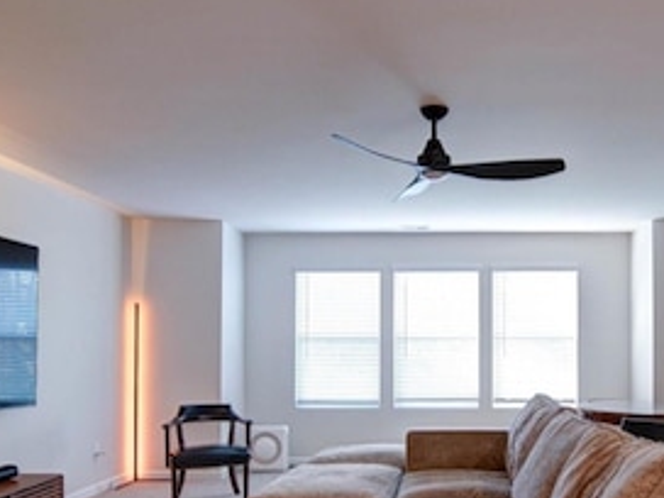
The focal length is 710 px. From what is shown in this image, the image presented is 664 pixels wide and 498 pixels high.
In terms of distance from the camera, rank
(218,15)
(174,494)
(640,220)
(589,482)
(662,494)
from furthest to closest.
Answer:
(640,220), (174,494), (218,15), (589,482), (662,494)

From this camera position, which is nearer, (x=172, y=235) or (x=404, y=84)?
(x=404, y=84)

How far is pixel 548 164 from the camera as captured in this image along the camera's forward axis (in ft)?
11.6

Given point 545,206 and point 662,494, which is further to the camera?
point 545,206

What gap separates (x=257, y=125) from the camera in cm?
419

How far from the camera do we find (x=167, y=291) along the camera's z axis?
718 cm

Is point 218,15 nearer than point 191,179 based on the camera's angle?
Yes

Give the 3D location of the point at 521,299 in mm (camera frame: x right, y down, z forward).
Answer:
(2057, 547, 7455)

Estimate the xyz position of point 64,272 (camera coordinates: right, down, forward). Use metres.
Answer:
(-2.04, 0.23, 6.01)

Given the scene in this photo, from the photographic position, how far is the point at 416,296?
25.1 feet

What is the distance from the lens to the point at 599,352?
23.8 feet

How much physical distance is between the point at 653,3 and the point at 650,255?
15.0 ft

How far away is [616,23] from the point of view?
2.71m

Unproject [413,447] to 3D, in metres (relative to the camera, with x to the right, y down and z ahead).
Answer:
(0.52, 1.25, 4.31)

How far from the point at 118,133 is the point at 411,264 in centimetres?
393

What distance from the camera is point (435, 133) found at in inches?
154

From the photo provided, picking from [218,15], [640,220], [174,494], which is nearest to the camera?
[218,15]

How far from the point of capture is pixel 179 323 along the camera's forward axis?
713 centimetres

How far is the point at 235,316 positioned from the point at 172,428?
4.68 ft

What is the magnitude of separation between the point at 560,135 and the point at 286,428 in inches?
173

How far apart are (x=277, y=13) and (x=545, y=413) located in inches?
86.2

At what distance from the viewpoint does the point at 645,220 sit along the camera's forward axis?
6.66 metres

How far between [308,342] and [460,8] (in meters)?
5.45
